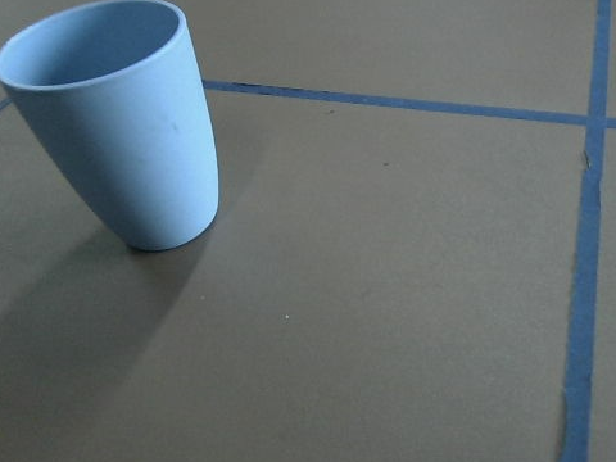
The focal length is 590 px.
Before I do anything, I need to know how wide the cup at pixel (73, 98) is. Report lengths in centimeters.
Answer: Roughly 7.0 centimeters.
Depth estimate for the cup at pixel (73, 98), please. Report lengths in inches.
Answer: Looks like 8.8 inches.
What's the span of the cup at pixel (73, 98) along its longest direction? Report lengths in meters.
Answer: 0.117 meters.
